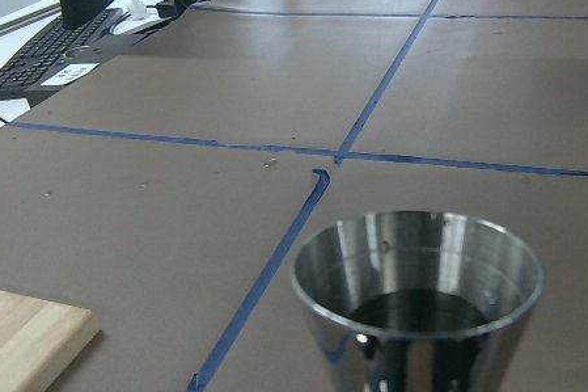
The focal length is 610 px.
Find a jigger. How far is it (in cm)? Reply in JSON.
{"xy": [421, 298], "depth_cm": 18.5}
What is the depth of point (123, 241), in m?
0.479
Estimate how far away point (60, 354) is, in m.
0.366
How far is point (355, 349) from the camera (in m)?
0.154
